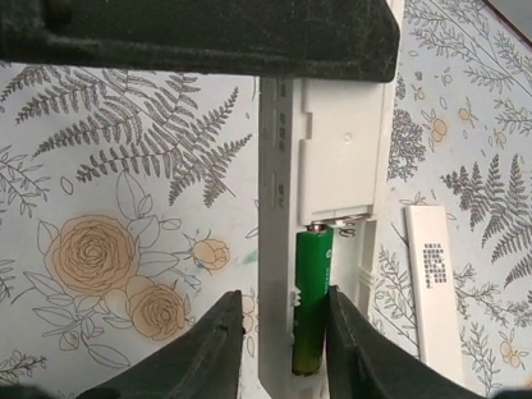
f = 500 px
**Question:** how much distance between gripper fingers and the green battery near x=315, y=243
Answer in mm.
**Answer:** 31 mm.

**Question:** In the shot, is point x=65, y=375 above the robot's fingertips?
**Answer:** No.

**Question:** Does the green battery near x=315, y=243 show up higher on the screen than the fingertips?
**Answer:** Yes.

